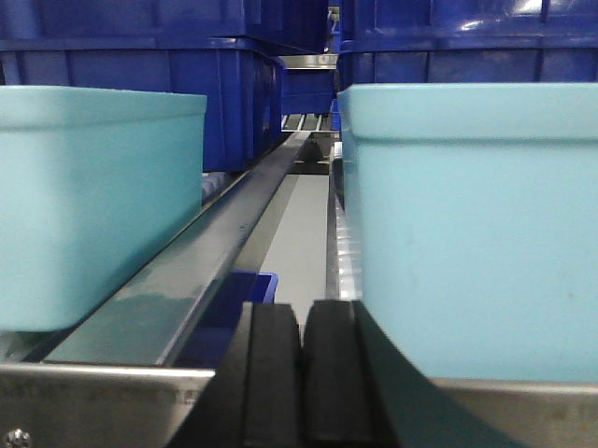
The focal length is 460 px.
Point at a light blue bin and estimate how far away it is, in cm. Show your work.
Location: (100, 165)
Opposite edges: (103, 90), (103, 299)
Size in pixels = 299 - 90 = 209 px
Actual size ≈ 11.2 cm
Distance = focal length × actual size / size in pixels = 460 × 11.2 / 209 = 24.7 cm
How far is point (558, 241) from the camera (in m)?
0.19
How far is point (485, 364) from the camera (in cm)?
20.9
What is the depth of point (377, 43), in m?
0.61
